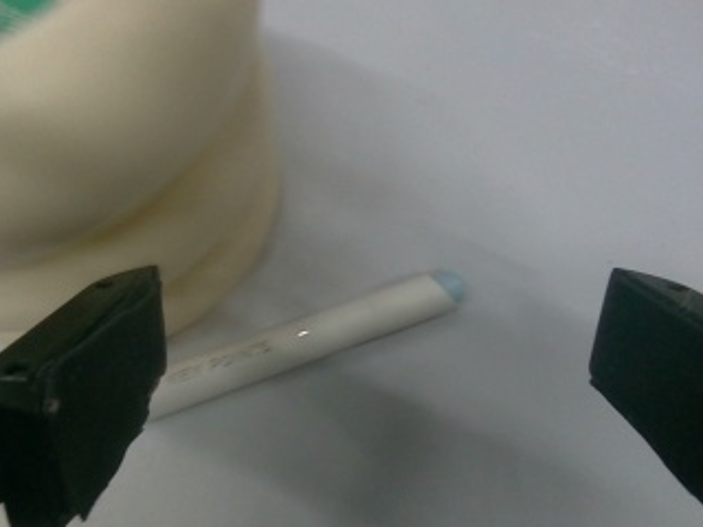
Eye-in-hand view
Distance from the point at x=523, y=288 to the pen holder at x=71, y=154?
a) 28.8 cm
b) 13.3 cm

b

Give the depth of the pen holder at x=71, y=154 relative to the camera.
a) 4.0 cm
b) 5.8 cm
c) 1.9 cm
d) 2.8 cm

b

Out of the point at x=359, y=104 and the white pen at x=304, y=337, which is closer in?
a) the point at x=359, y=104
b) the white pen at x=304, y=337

b

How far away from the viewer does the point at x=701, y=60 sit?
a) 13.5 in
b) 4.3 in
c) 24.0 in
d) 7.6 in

d

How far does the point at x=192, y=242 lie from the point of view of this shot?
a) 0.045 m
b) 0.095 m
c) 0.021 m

b

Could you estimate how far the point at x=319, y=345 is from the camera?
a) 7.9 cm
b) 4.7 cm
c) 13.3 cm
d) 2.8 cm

c

